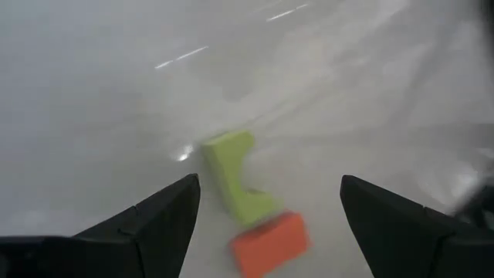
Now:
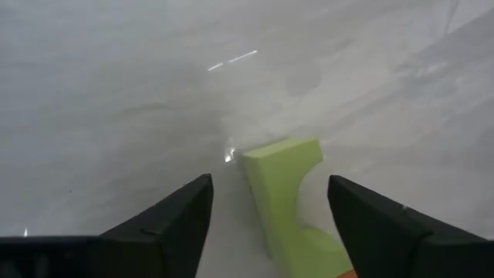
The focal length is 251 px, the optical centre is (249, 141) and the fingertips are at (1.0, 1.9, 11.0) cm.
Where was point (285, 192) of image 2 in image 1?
[234, 169]
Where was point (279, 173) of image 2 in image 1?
[227, 153]
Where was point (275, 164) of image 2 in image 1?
[225, 149]
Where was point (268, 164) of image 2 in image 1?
[220, 150]
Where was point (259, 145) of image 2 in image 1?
[212, 137]
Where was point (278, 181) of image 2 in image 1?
[229, 161]
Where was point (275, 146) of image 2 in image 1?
[223, 137]
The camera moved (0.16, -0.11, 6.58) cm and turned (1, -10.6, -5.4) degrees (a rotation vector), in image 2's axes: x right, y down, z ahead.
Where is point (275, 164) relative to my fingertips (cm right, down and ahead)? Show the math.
Match in image 1: (225, 149)
Lens distortion: small
Without the rotation = (225, 149) rotated by (-1, 10.6, 5.4) degrees = (271, 153)
Shift in y = 153 - 164 = -11 px
Pixels from centre = 153 - 141 = 12 px
Depth = (focal length * move down - pixels from centre * move ahead) / shift = (251 * (-0.11) - 12 * 6.58) / (-11) = (-27.61 - 78.96) / (-11) = -106.57 / (-11) = 9.7 cm
Right of the camera = (x - centre x) * depth / focal length = (275 - 249) * 9.7 / 251 = 1.0 cm
Down from the camera = (y - centre y) * depth / focal length = (164 - 141) * 9.7 / 251 = 0.9 cm
Offset = (right, down, depth) - fingertips = (1.0, 0.9, 9.7) - (1.0, 1.9, 11.0) = (0.0, -1.0, -1.3) cm
Between the fingers? maybe
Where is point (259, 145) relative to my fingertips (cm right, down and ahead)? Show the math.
Match in image 1: (212, 137)
Lens distortion: small
Without the rotation = (212, 137) rotated by (-1, 10.6, 5.4) degrees = (259, 140)
Shift in y = 140 - 145 = -5 px, too small to triangulate
Depth: about 12.6 cm
Right of the camera = (x - centre x) * depth / focal length = (259 - 249) * 12.6 / 251 = 0.5 cm
Down from the camera = (y - centre y) * depth / focal length = (145 - 141) * 12.6 / 251 = 0.2 cm
Offset = (right, down, depth) - fingertips = (0.5, 0.2, 12.6) - (1.0, 1.9, 11.0) = (-0.5, -1.7, 1.6) cm
Between the fingers? no
